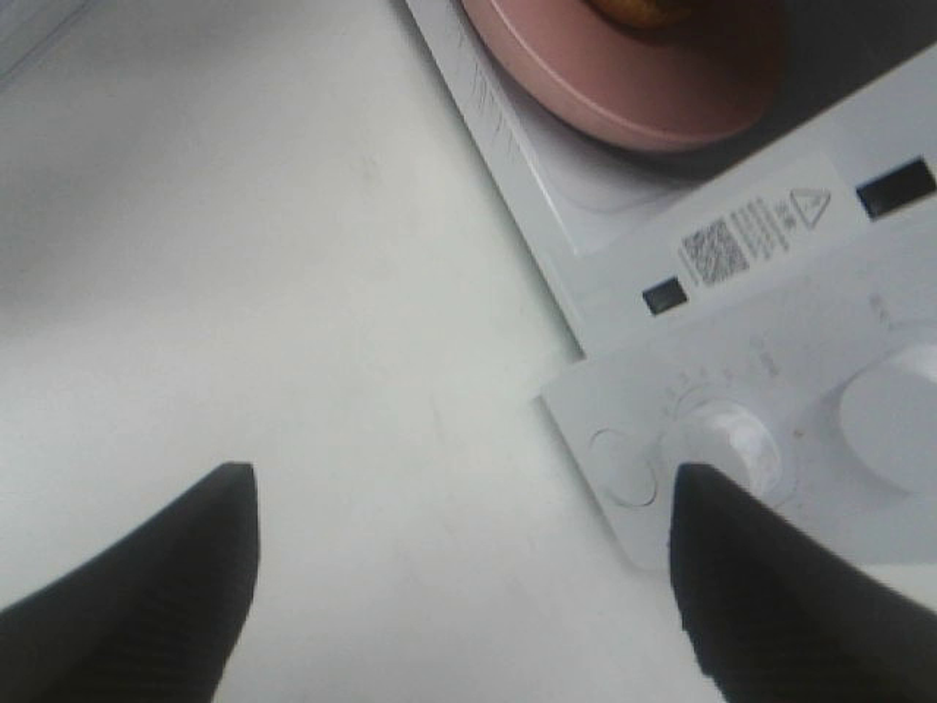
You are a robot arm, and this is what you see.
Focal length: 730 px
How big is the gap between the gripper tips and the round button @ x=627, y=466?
about 0.198 m
